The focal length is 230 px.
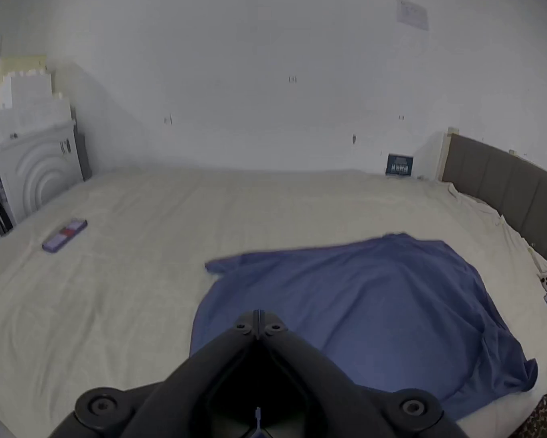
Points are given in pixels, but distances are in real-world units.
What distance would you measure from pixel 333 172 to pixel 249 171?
427mm

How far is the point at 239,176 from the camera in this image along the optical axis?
0.990 metres

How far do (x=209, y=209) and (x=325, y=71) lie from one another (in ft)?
2.850

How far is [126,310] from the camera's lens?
0.330 meters

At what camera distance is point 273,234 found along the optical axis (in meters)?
0.579

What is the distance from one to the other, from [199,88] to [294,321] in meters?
1.099

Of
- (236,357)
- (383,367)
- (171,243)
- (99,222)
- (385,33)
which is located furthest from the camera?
(385,33)

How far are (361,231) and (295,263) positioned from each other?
24.6 centimetres

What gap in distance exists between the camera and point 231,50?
0.885m

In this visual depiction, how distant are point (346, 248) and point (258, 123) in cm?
80.9

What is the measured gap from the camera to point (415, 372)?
25.9 centimetres

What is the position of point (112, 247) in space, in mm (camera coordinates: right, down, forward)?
(-405, 75, 476)

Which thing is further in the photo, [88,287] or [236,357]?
[88,287]

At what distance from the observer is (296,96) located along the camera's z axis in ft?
3.300

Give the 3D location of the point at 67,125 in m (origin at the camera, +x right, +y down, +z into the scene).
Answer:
(-1.141, -0.524, 0.842)

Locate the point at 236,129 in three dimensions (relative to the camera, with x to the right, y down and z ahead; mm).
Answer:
(-184, -450, 1080)

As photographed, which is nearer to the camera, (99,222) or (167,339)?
(167,339)

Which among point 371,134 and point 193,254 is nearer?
point 193,254

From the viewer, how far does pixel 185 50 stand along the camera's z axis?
0.866 metres

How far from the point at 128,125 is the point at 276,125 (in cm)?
83.3

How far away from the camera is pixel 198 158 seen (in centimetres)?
114.6

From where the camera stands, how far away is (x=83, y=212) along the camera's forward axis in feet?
2.020

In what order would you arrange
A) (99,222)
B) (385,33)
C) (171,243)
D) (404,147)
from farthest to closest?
(404,147)
(385,33)
(99,222)
(171,243)
